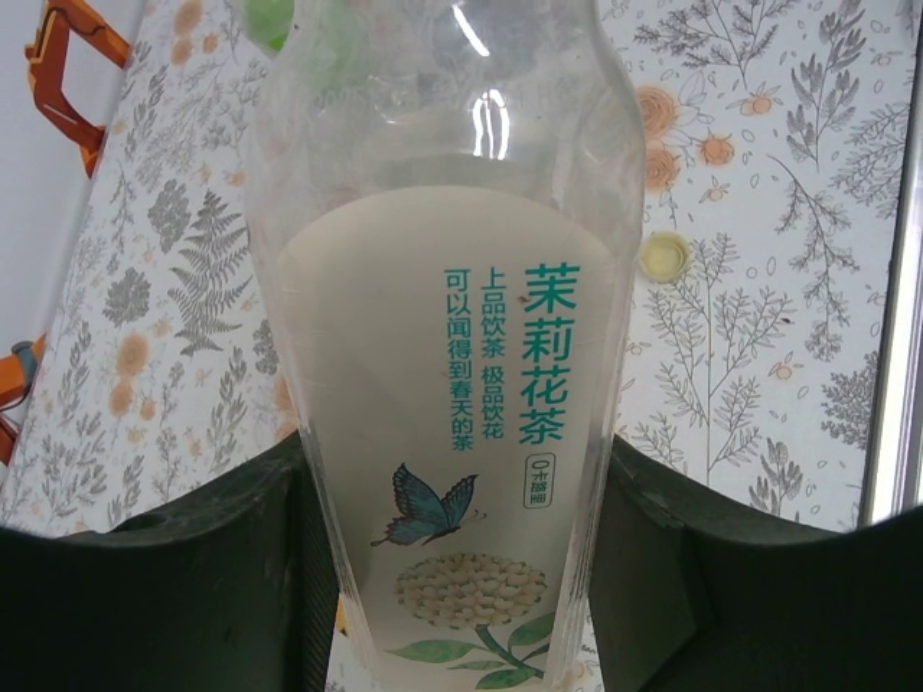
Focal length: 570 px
<question>If an ultrasonic sensor beside the lens pinged both, which echo would return first: the pale yellow cap located at (665, 251) or the bottle located at (501, 255)?</question>
<answer>the bottle</answer>
<question>If this photo is mirrored horizontally, which side of the pale yellow cap located at (665, 251) will the bottle located at (501, 255) be on, right or left?</question>
<answer>right</answer>
<question>If a radar at the camera scanned the scene, which of the pale yellow cap located at (665, 251) or the bottle located at (501, 255) would give the shorter echo delay?</question>
<answer>the bottle</answer>
<question>If the bottle located at (501, 255) were shoved sideways into the pale yellow cap located at (665, 251), which side of the bottle located at (501, 255) would take the hit, left or right, as the camera sees it?</question>
<answer>right</answer>
